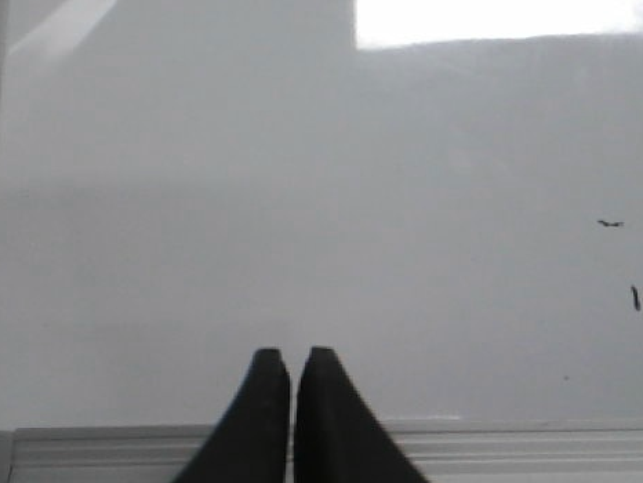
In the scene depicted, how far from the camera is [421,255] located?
0.181m

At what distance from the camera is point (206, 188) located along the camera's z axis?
185 mm

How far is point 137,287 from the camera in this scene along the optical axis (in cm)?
18.1

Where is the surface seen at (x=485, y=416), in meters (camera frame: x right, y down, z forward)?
(0.040, 0.043, 0.173)

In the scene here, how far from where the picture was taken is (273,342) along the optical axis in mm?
176

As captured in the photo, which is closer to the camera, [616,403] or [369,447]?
[369,447]

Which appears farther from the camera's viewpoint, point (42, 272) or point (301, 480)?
point (42, 272)

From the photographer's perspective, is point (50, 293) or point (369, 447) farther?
point (50, 293)

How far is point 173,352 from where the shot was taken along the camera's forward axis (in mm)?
178

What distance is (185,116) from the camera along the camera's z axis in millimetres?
189

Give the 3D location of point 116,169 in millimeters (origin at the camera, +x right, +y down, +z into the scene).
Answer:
(-57, -20, 187)

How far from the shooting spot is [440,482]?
166 millimetres

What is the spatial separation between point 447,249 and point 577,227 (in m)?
0.035

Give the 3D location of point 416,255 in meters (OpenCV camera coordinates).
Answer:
(0.025, 0.004, 0.181)

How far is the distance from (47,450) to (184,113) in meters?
0.095

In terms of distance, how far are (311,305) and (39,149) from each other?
88 millimetres

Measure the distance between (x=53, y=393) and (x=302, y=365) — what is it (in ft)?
0.323

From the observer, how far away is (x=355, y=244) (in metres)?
0.182

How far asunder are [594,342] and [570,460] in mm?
29

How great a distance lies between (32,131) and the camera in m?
0.189

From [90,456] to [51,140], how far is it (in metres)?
0.086
